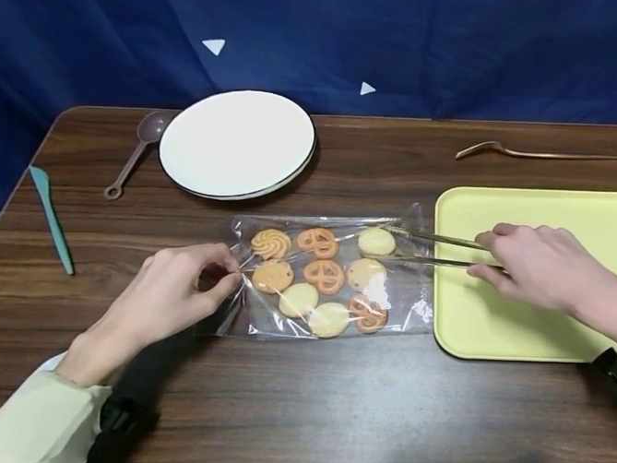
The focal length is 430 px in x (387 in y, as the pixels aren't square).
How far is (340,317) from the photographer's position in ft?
1.45

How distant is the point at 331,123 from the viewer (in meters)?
0.59

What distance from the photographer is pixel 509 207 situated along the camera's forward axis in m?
0.45

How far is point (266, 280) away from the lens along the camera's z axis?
18.83 inches

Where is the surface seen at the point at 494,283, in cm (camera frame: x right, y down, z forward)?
(16.1, 5.0, 35.5)

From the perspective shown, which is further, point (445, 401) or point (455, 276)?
point (455, 276)

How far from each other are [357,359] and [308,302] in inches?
3.23

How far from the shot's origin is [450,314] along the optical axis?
0.42 m

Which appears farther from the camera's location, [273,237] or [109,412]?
[273,237]

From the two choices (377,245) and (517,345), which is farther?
(377,245)

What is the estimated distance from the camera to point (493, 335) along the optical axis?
1.328 ft

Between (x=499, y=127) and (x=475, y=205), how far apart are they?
0.17 m

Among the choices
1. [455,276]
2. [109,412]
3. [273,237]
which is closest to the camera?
[109,412]

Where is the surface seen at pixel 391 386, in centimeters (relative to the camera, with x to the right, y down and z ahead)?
(7.7, 16.4, 40.1)

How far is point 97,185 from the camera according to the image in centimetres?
60.6

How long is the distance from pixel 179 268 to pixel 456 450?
0.979 ft

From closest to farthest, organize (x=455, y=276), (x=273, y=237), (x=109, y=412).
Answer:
(x=109, y=412) → (x=455, y=276) → (x=273, y=237)

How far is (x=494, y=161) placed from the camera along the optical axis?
1.694ft

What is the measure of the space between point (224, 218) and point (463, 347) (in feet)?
1.03

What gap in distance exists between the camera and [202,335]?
0.46 metres

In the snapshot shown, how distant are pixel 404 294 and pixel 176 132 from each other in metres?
0.35

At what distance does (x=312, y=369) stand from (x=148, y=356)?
0.521 ft

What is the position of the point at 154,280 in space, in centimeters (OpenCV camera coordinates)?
(-12.0, 4.5, 38.9)
